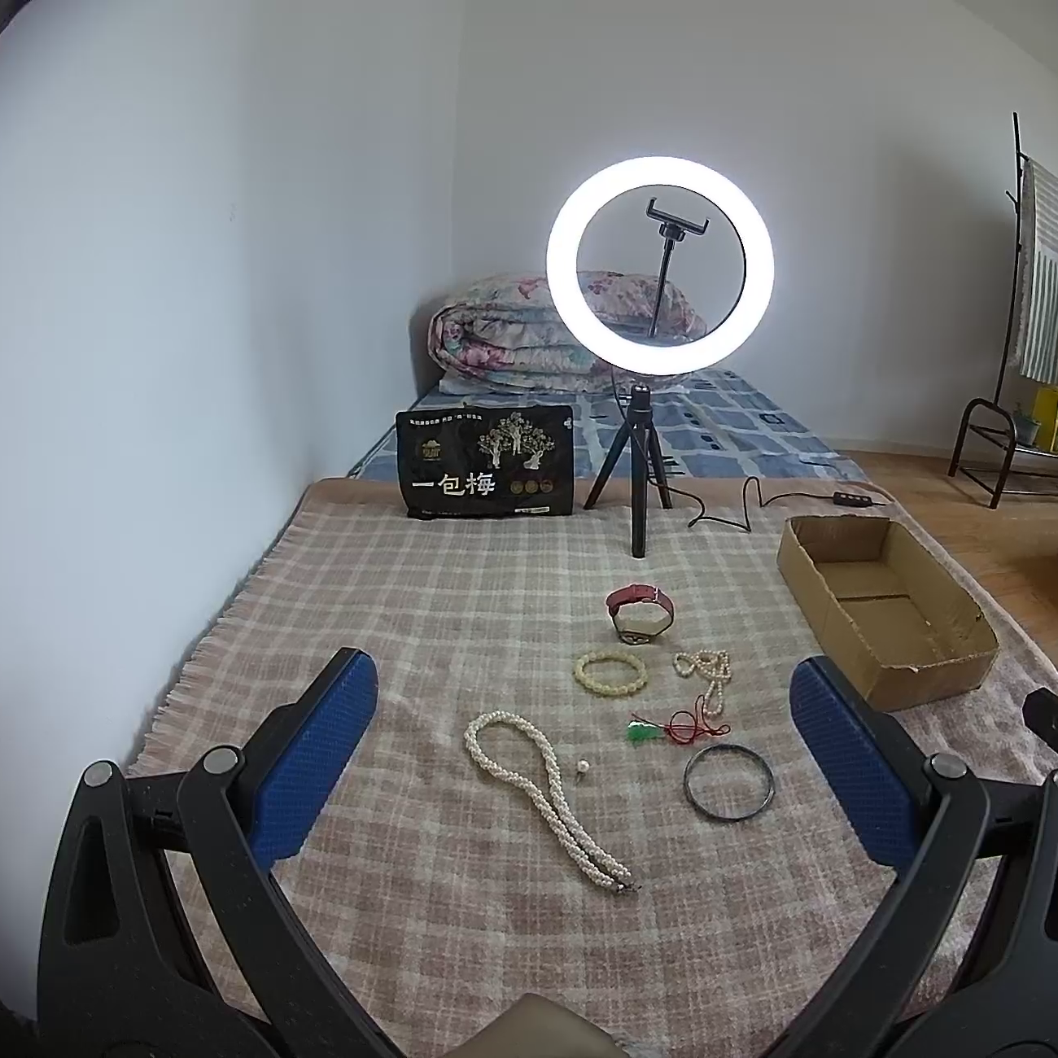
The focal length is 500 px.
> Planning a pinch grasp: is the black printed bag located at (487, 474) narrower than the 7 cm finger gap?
no
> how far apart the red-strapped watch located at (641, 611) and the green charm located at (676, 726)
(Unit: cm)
approx. 13 cm
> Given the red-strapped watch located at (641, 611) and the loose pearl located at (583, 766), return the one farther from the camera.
the red-strapped watch
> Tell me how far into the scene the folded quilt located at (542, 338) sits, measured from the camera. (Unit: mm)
approx. 1233 mm
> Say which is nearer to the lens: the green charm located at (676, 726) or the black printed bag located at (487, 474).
the green charm
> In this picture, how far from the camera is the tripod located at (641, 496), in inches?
approx. 24 in
